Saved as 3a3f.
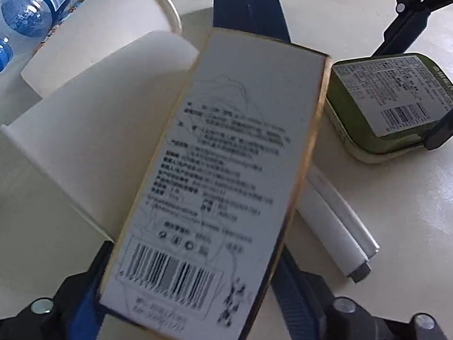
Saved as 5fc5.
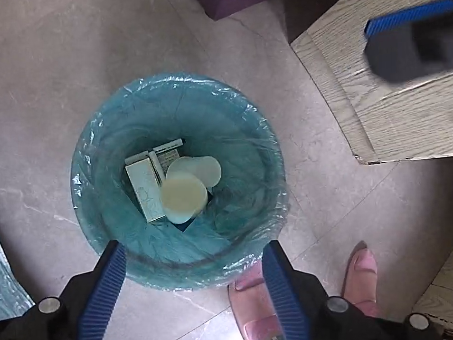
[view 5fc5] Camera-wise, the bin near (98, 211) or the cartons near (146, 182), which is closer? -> the bin
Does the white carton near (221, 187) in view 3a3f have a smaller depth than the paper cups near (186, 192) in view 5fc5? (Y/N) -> Y
